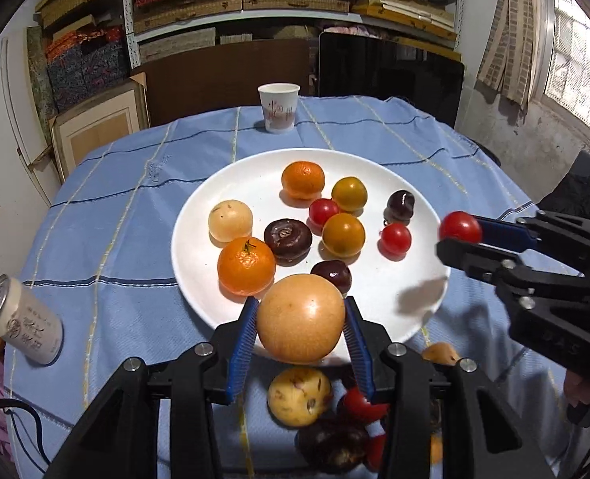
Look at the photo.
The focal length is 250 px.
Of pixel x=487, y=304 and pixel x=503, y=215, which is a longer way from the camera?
pixel x=503, y=215
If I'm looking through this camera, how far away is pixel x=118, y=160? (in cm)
37.3
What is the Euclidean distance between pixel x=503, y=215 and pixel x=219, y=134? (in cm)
50.6
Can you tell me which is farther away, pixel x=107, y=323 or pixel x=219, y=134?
pixel x=219, y=134
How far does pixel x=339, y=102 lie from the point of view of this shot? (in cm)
53.3
